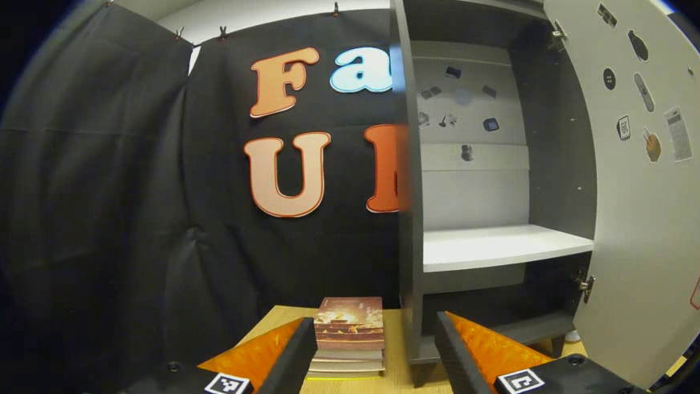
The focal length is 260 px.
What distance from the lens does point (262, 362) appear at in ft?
0.294

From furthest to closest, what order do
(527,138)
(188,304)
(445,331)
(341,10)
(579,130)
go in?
(341,10)
(188,304)
(527,138)
(579,130)
(445,331)

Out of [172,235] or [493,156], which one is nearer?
[493,156]

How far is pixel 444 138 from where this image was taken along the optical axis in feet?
2.113

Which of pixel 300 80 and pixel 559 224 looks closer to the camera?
pixel 559 224

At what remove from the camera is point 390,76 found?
84.3cm

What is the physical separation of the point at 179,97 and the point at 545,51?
124.5cm

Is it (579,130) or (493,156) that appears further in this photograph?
(493,156)

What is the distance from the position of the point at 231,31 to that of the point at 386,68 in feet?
2.576

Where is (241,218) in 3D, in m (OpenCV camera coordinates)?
(-0.412, 0.089, 0.920)

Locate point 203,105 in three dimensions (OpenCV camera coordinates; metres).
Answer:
(-0.602, -0.420, 0.872)

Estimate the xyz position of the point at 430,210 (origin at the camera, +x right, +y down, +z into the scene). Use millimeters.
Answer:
(208, 40, 653)

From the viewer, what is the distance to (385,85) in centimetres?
84.5

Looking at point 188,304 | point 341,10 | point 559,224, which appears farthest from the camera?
point 341,10

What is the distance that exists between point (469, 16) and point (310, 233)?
89.2 cm

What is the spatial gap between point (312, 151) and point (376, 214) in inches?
12.70

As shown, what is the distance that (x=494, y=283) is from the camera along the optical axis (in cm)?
60.9

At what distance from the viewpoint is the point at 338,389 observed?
420 mm

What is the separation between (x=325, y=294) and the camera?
89.6 centimetres

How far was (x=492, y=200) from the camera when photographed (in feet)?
2.066

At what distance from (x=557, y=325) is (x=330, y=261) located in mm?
731

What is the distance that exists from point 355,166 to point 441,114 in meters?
0.338

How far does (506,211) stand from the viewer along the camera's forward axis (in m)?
0.627
